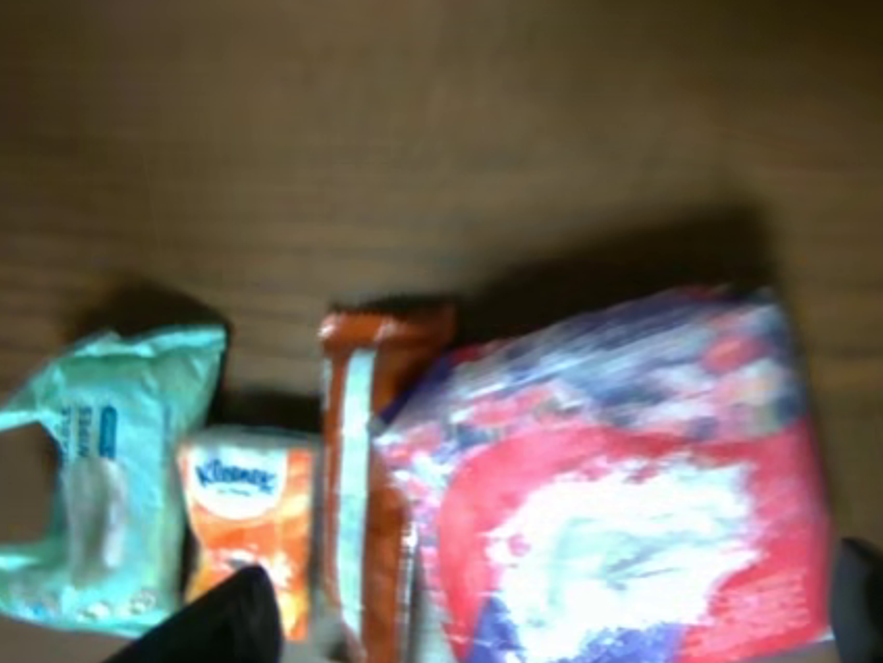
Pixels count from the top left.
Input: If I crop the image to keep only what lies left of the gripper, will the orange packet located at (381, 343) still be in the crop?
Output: yes
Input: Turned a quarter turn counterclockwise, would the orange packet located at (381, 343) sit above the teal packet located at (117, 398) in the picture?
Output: yes
